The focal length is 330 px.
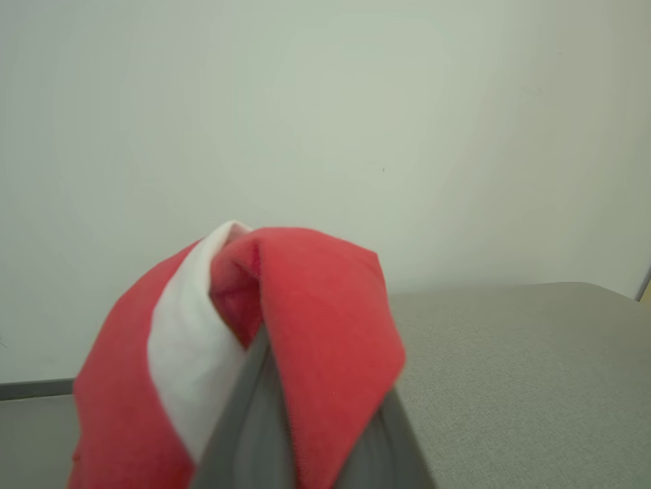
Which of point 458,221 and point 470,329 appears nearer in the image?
point 470,329

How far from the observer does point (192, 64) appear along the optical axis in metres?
0.64

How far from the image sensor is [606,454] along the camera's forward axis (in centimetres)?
40.5

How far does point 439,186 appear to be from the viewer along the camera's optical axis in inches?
35.84

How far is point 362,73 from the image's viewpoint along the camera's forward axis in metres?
0.74

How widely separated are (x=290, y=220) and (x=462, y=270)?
0.57 meters

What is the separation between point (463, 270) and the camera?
104.9 cm

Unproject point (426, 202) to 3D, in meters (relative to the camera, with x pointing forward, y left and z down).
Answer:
(0.916, -0.263, -0.109)

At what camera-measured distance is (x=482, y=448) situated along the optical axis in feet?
1.26

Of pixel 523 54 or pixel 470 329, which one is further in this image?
pixel 523 54

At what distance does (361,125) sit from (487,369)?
554mm

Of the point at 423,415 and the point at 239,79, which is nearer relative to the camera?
the point at 423,415

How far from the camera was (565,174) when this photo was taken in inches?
40.61

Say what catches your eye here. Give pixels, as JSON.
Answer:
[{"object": "fabric", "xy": [297, 327]}]

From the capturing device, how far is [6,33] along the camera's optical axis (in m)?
0.53

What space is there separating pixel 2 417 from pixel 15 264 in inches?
14.75

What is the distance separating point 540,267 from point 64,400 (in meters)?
1.43

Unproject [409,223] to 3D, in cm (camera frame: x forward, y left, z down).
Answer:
(92.3, -22.2, -5.5)
